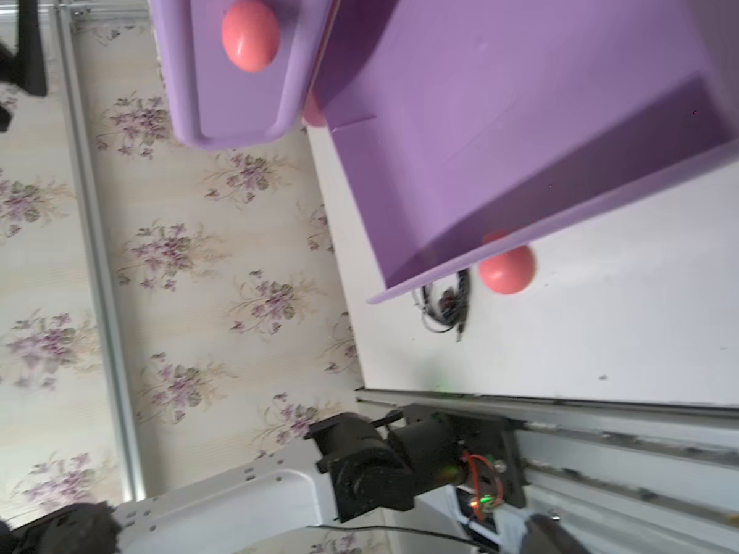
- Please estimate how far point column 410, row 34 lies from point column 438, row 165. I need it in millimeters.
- 67 millimetres.
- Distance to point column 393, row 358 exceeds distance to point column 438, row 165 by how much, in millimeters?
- 307 millimetres.
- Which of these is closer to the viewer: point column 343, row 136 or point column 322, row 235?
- Point column 343, row 136.
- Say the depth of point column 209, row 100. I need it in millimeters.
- 200 millimetres.
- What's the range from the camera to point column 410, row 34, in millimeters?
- 235 millimetres.
